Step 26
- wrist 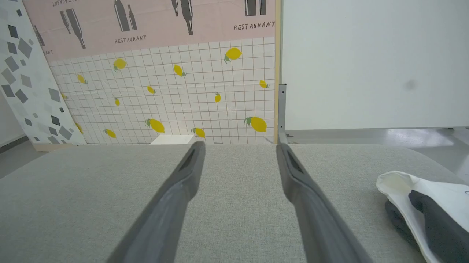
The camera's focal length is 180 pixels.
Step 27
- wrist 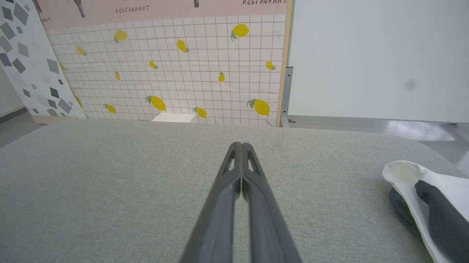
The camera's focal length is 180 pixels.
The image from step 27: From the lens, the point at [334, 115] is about 105.4 centimetres away.
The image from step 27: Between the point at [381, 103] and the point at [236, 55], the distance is 83.3 centimetres.
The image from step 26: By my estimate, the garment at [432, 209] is 19.1 centimetres from the camera.
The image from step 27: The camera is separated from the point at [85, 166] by 32.7 centimetres.
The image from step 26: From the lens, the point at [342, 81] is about 94.3 centimetres away.
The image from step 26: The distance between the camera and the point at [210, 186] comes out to 32.0 centimetres.
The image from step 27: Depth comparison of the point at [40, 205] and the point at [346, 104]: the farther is the point at [346, 104].
